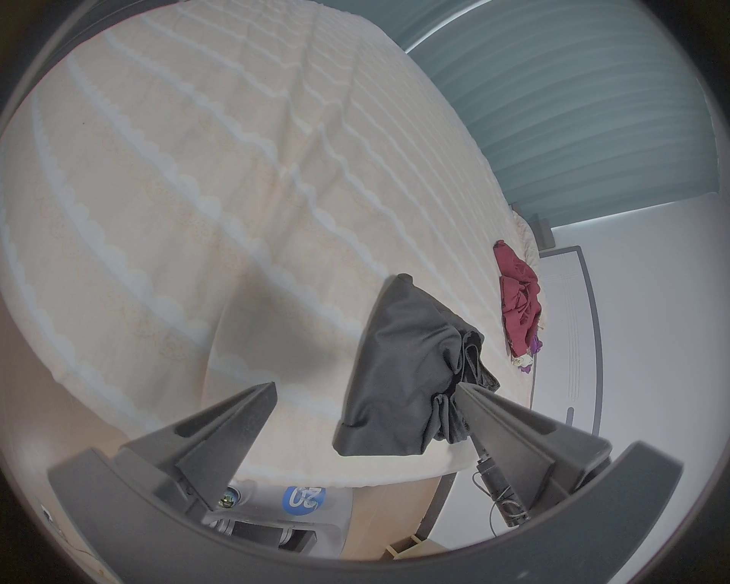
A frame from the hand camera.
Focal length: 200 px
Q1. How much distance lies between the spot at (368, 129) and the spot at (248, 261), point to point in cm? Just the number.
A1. 27.5

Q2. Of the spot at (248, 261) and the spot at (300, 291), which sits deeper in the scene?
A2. spot at (300, 291)

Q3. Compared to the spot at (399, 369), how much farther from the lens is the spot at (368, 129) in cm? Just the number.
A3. 6.4

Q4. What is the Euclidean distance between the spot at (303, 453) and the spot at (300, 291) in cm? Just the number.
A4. 14.3

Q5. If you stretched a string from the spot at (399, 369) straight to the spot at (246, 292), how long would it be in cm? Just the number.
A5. 15.6

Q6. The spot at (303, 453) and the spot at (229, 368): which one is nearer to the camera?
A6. spot at (229, 368)

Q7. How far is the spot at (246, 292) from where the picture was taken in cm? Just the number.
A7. 13.2

